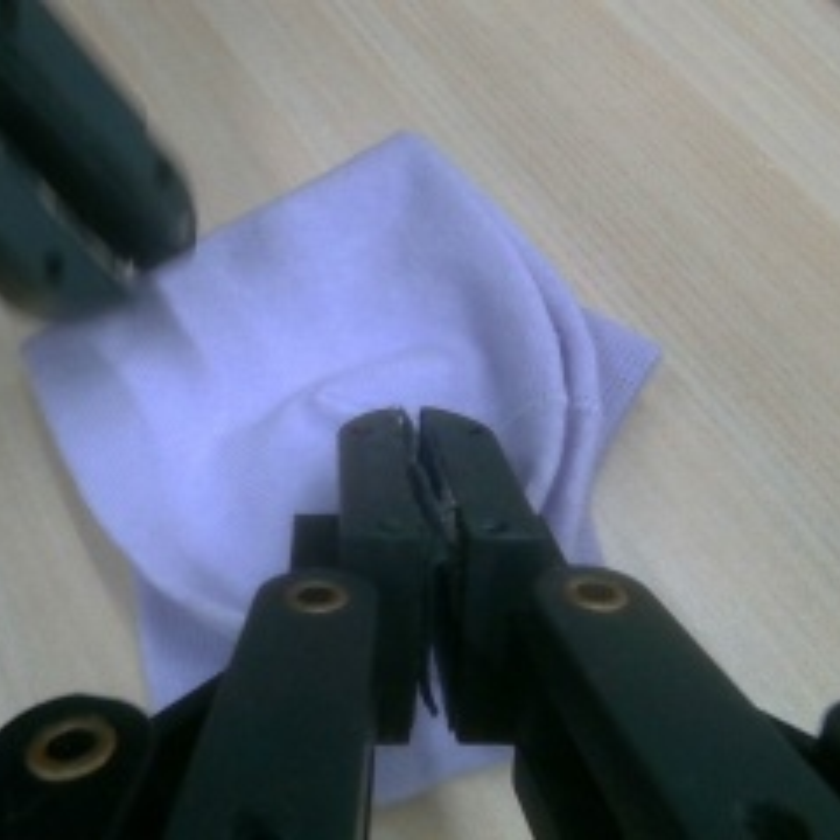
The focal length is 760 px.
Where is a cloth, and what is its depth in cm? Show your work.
Position in the image: (372, 299)
Endpoints: (87, 506), (590, 313)
Apparent size = sqrt((590 - 87)**2 + (506 - 313)**2) = 539 px
True size ~ 7.6 cm
Distance from the camera = focal length * true size / apparent size = 760 * 7.6 / 539 = 10.7 cm
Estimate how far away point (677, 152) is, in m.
0.16
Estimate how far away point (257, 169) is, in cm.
16.4
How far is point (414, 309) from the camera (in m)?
0.11
